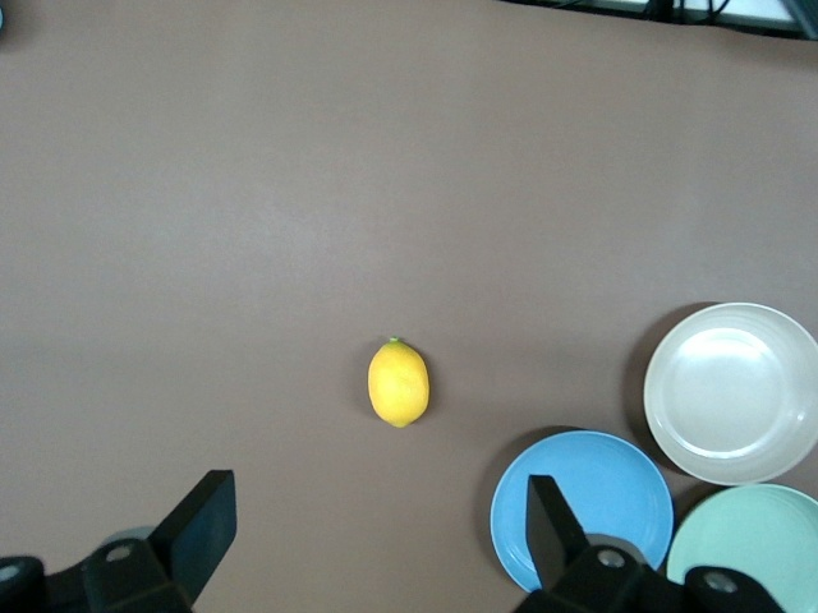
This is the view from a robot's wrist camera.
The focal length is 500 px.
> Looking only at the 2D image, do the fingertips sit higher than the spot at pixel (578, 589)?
yes
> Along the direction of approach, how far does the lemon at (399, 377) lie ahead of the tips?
12.9 inches
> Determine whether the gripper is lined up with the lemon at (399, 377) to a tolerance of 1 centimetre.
no
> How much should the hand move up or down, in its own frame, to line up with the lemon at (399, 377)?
1.3 inches down
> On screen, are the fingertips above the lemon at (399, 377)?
no
